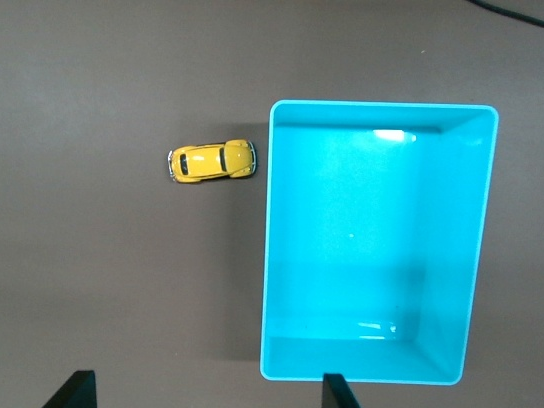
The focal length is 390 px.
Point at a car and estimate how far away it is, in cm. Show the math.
Pixel: (211, 161)
Opposite edges: (169, 167), (255, 156)
Size in pixels = sqrt((255 - 169)^2 + (167 - 156)^2) = 87 px
Physical size: about 11.3 cm
Distance from the camera = focal length * physical size / size in pixels = 390 * 11.3 / 87 = 50.7 cm
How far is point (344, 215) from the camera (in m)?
0.518
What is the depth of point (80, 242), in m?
0.538
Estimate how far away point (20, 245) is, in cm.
54.1
